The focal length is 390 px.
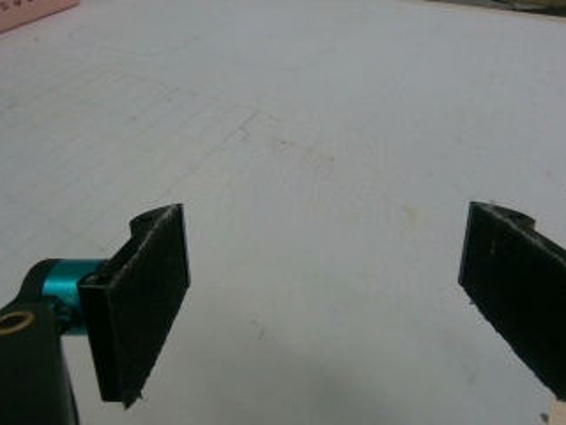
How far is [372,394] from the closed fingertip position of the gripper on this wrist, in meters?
0.069

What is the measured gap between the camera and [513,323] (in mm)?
82

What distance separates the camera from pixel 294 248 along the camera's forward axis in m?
0.187

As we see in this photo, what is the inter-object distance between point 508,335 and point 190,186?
178 mm

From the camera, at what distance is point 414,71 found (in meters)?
0.305

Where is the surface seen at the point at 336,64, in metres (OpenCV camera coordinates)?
(0.045, -0.123, 0.321)

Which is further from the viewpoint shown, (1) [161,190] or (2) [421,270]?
(1) [161,190]

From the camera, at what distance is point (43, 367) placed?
51 millimetres

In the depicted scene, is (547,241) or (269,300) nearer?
(547,241)

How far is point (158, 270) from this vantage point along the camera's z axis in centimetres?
8.5

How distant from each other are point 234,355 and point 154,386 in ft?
0.104

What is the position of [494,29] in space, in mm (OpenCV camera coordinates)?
(198, -171, 356)

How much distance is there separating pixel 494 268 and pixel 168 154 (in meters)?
0.205

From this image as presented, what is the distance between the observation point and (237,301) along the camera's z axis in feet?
0.554

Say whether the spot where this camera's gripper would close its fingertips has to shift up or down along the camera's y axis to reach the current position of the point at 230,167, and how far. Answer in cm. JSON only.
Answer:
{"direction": "up", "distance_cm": 3.4}

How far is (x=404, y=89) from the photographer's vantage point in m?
0.287

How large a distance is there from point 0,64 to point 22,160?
178mm

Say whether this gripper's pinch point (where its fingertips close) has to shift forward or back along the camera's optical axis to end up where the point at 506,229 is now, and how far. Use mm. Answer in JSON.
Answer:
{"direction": "back", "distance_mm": 29}

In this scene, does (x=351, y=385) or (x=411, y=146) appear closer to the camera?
(x=351, y=385)

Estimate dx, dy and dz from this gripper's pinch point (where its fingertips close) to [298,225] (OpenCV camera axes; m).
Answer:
(-0.001, 0.000, 0.085)

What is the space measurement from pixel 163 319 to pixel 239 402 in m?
0.071

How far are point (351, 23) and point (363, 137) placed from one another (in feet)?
0.640

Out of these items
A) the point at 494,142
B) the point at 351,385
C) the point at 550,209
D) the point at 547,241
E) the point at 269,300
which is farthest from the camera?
the point at 494,142

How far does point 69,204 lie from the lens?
0.716 feet

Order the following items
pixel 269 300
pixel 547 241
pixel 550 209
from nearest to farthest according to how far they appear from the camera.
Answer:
1. pixel 547 241
2. pixel 269 300
3. pixel 550 209

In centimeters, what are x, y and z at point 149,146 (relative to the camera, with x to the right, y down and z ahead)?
(-8.8, -4.4, 25.3)

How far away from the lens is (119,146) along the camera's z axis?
10.08 inches
